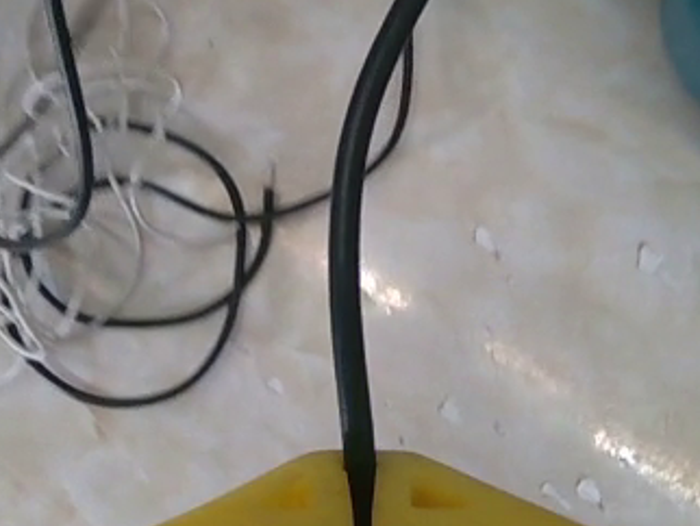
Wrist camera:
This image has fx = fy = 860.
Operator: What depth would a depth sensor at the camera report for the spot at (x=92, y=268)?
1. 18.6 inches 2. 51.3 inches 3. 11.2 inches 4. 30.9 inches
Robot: 3
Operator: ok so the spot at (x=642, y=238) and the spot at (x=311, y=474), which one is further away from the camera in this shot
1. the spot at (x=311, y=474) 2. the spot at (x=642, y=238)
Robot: 2
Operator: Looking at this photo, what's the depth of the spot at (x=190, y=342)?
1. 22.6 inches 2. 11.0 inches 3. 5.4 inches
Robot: 2
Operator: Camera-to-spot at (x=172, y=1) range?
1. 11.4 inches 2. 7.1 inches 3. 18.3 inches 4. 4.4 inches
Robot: 1
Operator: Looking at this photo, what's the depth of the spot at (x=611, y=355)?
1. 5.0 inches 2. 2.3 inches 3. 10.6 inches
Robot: 3
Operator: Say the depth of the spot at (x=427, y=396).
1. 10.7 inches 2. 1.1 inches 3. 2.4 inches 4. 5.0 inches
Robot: 1
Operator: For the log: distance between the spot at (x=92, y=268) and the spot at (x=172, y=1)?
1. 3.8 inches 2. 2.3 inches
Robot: 1
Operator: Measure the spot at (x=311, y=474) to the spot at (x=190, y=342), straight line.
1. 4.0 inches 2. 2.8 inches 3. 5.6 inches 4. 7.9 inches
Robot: 4
